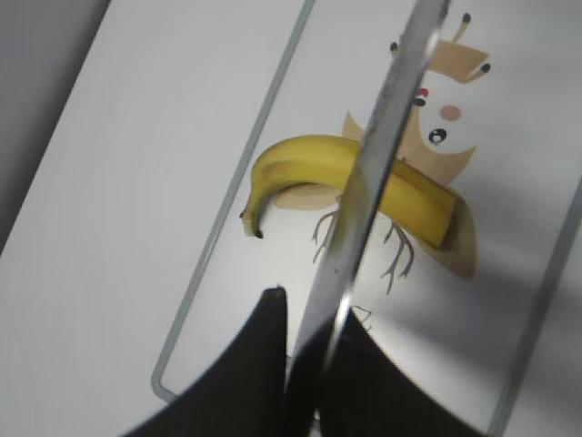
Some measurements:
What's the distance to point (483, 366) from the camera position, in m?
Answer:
Estimated at 0.273 m.
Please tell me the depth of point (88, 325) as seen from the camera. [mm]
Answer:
Point (88, 325) sits about 371 mm away.
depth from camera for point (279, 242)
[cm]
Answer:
I'd estimate 32.3 cm.
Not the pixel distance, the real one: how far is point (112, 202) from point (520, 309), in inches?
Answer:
About 12.5 in apart.
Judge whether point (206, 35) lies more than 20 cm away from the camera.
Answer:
yes
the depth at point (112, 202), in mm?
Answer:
Somewhere near 381 mm.
